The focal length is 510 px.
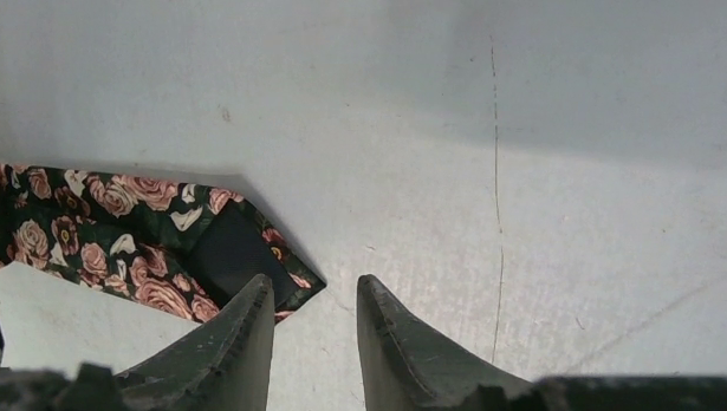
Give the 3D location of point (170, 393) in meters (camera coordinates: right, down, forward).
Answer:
(-0.026, 0.025, 0.065)

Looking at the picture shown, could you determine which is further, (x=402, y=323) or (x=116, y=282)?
(x=116, y=282)

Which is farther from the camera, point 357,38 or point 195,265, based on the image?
point 195,265

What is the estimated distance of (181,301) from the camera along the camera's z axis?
0.252 m

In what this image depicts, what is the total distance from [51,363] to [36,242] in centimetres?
11.4

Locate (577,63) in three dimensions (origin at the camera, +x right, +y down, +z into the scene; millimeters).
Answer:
(64, -43, 162)

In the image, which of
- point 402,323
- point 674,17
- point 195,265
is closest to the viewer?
point 402,323

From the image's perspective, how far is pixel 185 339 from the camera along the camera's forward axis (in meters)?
0.094

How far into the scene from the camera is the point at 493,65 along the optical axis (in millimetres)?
171

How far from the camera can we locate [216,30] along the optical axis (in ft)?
0.668

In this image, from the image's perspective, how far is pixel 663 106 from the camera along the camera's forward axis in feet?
0.517

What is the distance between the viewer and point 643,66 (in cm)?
15.6

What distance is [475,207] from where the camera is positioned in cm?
18.8

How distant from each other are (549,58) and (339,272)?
114mm

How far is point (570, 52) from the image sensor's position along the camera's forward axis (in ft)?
0.531

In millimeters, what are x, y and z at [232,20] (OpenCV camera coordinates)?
(-52, -73, 200)

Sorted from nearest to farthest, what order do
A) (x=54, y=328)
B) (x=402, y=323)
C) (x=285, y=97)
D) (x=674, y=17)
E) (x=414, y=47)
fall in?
(x=402, y=323) → (x=674, y=17) → (x=414, y=47) → (x=285, y=97) → (x=54, y=328)

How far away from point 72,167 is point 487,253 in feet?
0.717

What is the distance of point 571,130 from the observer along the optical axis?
168mm

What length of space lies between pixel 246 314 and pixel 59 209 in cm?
22.2

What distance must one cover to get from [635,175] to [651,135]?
1.3 centimetres

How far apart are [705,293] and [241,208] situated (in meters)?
0.171

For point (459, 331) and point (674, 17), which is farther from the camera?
point (459, 331)
